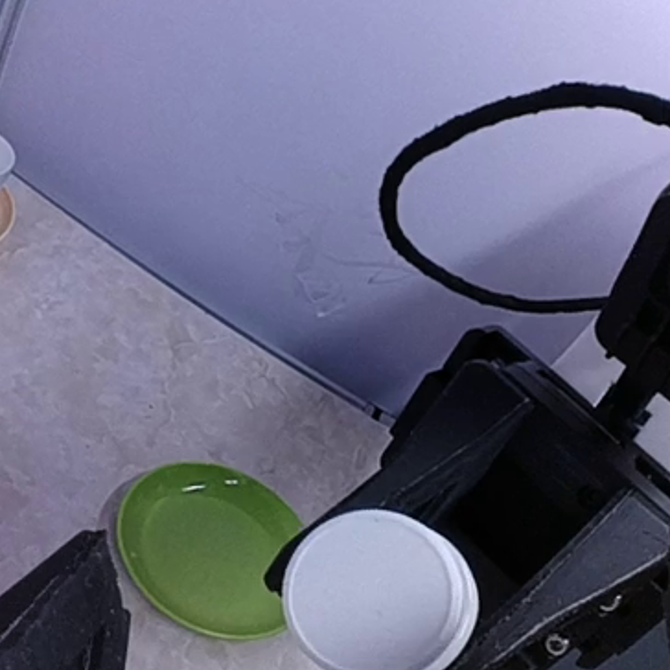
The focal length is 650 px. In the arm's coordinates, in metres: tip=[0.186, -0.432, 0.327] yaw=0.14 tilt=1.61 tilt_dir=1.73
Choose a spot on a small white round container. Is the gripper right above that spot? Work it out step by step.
Small white round container: at (380, 591)
Going straight down, the gripper lands at: (392, 569)
Error right in the picture: about -0.002 m
Error up in the picture: about -0.005 m
Picture right, in the arm's axes = (cos(yaw), sin(yaw)) = (cos(0.14), sin(0.14)) = (0.990, 0.140)
Picture up, in the arm's axes = (-sin(yaw), cos(yaw)) = (-0.140, 0.990)
Move = error right * picture right + error up * picture up = -0.002 * (0.990, 0.140) + (-0.005) * (-0.140, 0.990) = (-0.001, -0.005) m
Target = tip + move = (0.186, -0.432) + (-0.001, -0.005) = (0.185, -0.437) m
Distance to move = sqrt((-0.001)^2 + (-0.005)^2) = 0.005 m
Lined up (within 0.02 m)? 0.005 < 0.02, so yes
